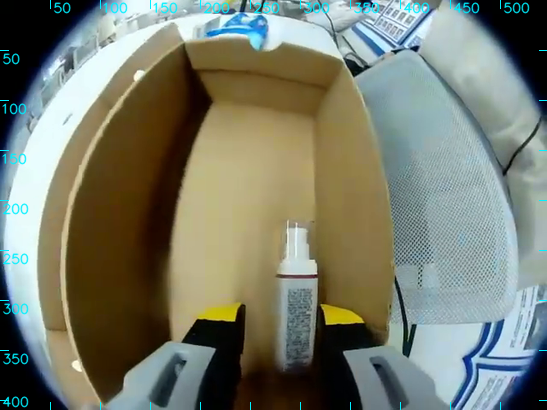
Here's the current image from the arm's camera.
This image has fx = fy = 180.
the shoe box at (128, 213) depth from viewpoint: 8.8 centimeters
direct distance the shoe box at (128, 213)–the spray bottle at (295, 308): 12.8 centimeters
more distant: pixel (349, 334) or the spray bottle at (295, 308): the spray bottle at (295, 308)
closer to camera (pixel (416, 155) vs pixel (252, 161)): pixel (252, 161)
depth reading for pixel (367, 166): 9.3 centimeters
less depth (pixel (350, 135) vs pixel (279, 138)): pixel (350, 135)
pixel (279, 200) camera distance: 15.3 centimeters
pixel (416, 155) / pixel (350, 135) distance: 16.9 centimeters
